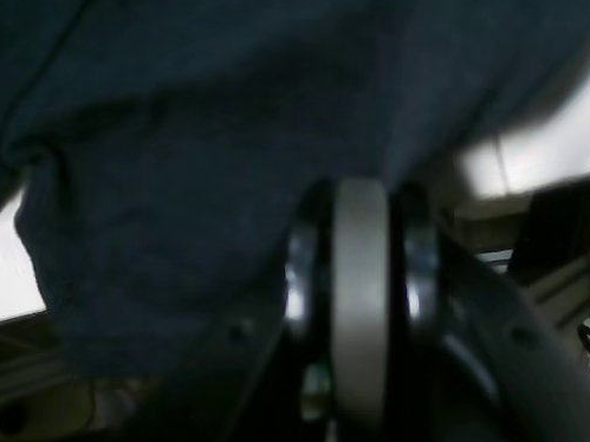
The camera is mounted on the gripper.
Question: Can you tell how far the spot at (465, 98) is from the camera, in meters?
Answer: Approximately 0.118m

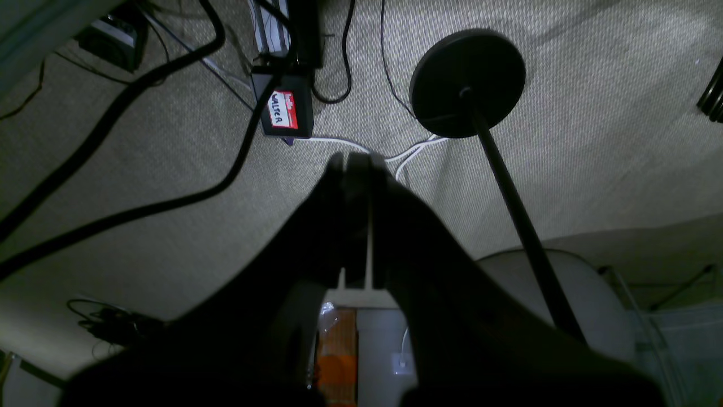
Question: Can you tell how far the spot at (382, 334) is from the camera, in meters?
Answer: Approximately 1.406m

